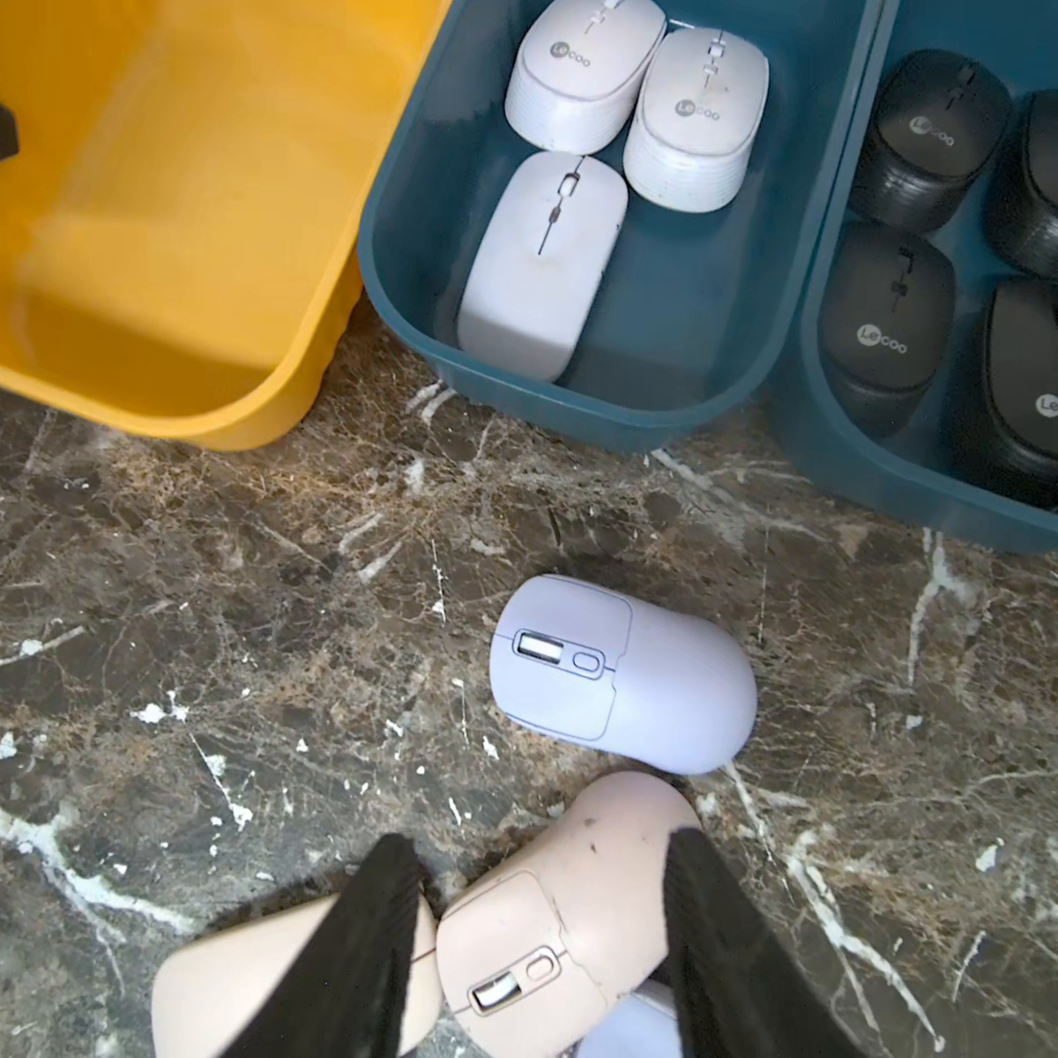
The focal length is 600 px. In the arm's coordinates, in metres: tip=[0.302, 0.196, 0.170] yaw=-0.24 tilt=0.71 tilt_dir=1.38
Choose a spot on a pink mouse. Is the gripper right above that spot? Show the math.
Pink mouse: pixel (567, 914)
Going straight down, the gripper lands at: (555, 753)
Error right in the image ≈ 0.005 m
Error up in the image ≈ -0.046 m
Image right, in the arm's axes = (cos(yaw), sin(yaw)) = (cos(-0.24), sin(-0.24)) = (0.971, -0.238)
Image up, in the arm's axes = (-sin(yaw), cos(yaw)) = (0.238, 0.971)
Move = error right · image right + error up · image up = 0.005 · (0.971, -0.238) + (-0.046) · (0.238, 0.971) = (-0.006, -0.046) m
Goal = tip + move = (0.302, 0.196) + (-0.006, -0.046) = (0.296, 0.150) m
Length of the move = √((-0.006)² + (-0.046)²) = 0.046 m
Lined up (within 0.02 m)? 0.046 ≥ 0.02, so no
